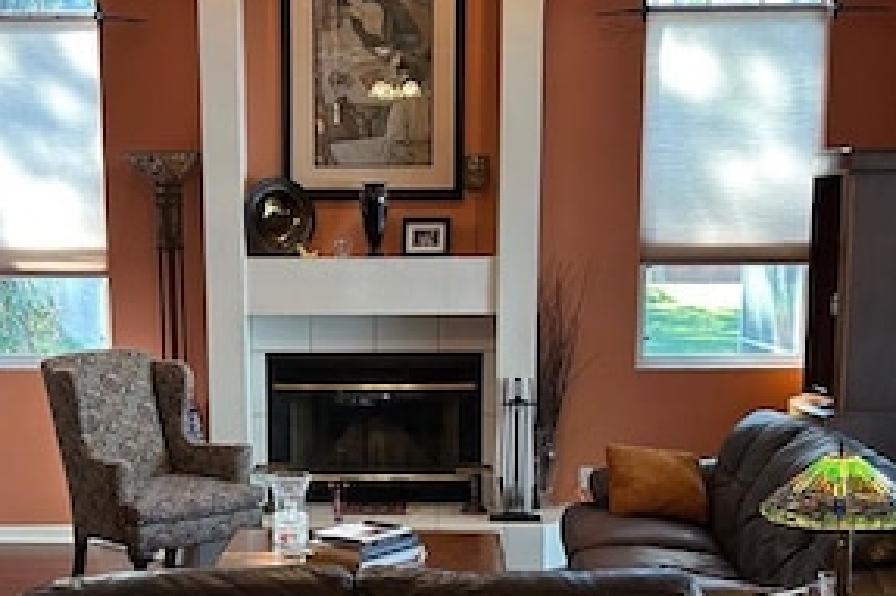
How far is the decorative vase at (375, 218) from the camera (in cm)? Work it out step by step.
Edges: (373, 181), (373, 255)
True size ≈ 36.8 cm
Apparent size = 255 - 181 = 74 px
Focal length ≈ 1460 px
Depth = focal length · true size / apparent size = 1460 · 36.8 / 74 = 726.1 cm
